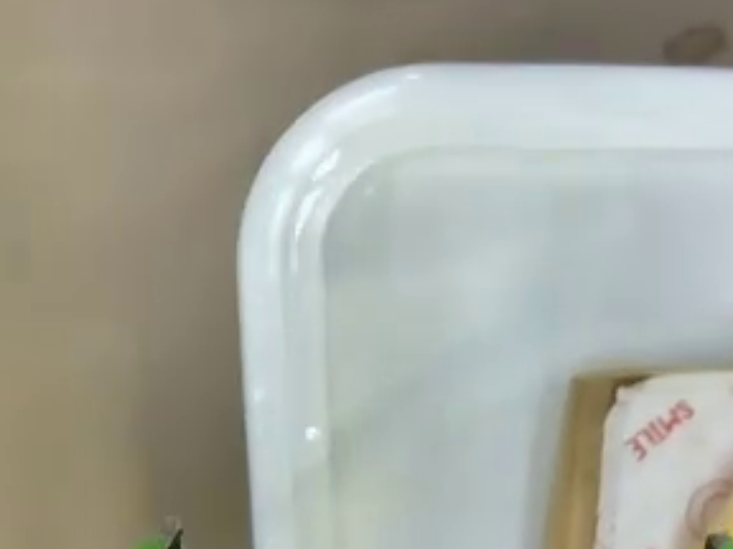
How far is the surface at 288,115 from where the picture was taken? A rough figure will do.
roughly 9 inches
How far away does the surface at 548,425 sit from the point where this was shot? A rough figure will do.
roughly 9 inches
Quick one: depth of the surface at 197,316? A rough figure will do.
roughly 9 inches
Work out how far the surface at 174,52 is from the camera's viewpoint. A rough figure will do.
roughly 9 inches
If I'm looking through this camera, how far away is the surface at 584,204? A rough figure will do.
roughly 9 inches
distance from camera to the surface at 444,491? A rough figure will do.
roughly 9 inches
